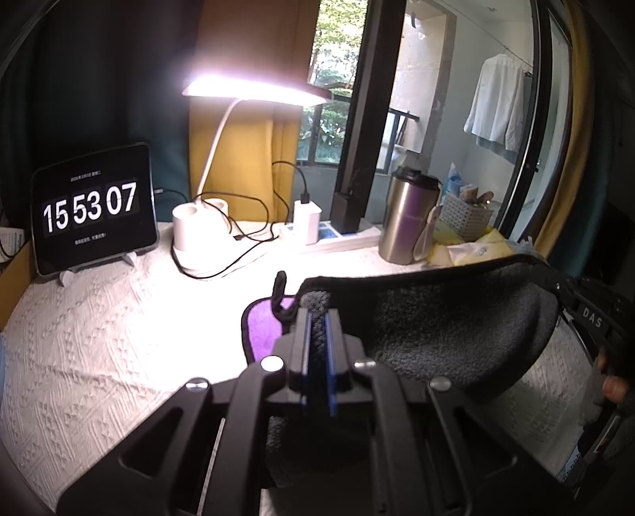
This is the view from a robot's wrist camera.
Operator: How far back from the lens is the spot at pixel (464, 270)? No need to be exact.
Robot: about 17 centimetres
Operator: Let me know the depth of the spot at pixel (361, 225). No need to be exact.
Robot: about 47 centimetres
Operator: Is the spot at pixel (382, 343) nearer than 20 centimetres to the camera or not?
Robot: yes
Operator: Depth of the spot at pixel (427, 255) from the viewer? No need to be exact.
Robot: about 40 centimetres
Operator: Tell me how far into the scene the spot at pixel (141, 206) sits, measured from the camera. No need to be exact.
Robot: about 31 centimetres
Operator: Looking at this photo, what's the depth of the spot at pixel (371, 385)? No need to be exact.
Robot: about 7 centimetres
